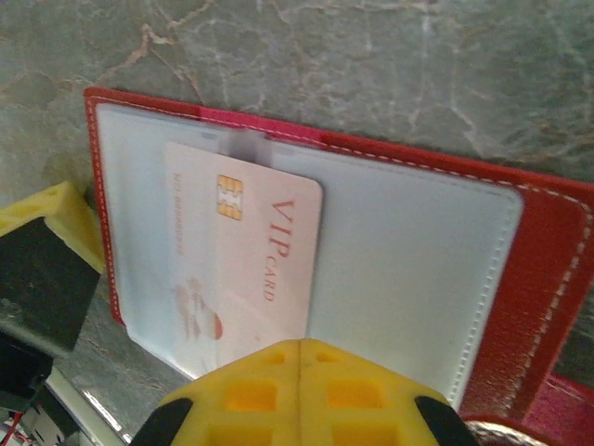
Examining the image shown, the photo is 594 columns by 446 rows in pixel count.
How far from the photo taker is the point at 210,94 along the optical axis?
107 mm

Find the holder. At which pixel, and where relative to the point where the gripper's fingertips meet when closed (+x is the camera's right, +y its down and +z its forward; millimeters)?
(548,279), offset (49, -23, -22)

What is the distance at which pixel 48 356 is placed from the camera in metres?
0.14

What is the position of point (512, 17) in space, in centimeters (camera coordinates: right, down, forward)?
(3.8, -3.6, 6.4)

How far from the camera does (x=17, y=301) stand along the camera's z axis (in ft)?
0.40

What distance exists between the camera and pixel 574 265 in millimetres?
68

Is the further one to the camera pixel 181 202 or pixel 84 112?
pixel 84 112

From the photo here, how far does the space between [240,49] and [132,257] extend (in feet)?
0.32

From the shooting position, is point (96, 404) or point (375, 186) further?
point (96, 404)

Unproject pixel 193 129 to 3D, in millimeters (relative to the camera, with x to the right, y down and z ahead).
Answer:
(-33, -28, 112)

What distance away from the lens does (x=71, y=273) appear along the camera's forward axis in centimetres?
14.0

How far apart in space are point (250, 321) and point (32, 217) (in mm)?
86

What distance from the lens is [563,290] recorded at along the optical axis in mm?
70

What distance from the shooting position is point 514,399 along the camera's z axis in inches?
3.22

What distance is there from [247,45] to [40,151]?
0.464 feet

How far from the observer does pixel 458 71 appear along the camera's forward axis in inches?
2.78

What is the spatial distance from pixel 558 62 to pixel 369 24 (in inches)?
1.43

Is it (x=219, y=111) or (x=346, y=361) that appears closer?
(x=346, y=361)
